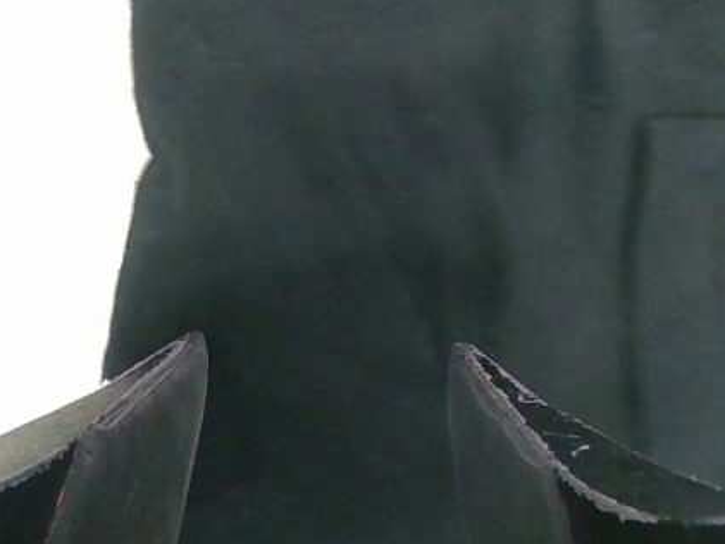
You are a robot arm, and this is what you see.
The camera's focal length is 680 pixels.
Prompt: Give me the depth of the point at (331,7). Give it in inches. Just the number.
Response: 6.5

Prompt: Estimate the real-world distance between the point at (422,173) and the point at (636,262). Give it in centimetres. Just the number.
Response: 7.0

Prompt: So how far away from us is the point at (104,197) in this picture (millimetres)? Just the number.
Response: 155

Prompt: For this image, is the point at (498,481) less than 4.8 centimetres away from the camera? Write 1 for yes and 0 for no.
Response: 0

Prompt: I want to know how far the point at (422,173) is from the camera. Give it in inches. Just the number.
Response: 6.7

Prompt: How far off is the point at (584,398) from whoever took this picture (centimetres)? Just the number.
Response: 19.2

